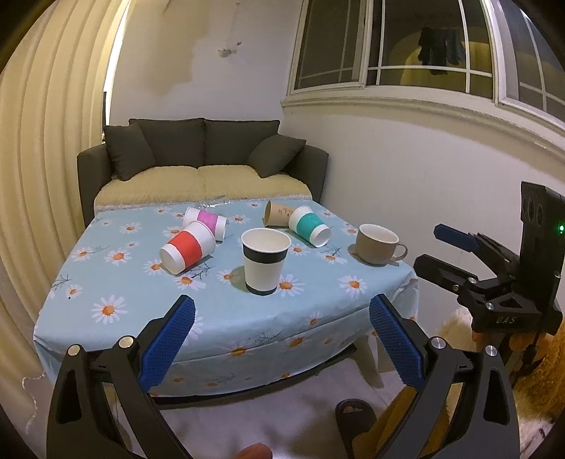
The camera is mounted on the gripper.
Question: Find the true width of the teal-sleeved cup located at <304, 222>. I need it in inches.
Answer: 2.4 inches

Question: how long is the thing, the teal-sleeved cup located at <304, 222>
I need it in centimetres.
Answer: 11.0 centimetres

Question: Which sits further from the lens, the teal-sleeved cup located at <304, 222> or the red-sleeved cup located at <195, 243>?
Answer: the teal-sleeved cup

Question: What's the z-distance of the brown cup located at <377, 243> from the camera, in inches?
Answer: 17.2 inches

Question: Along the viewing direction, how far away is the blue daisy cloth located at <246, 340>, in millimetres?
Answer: 291 millimetres

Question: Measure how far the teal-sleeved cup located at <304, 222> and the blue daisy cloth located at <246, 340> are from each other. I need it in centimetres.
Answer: 31.0 centimetres

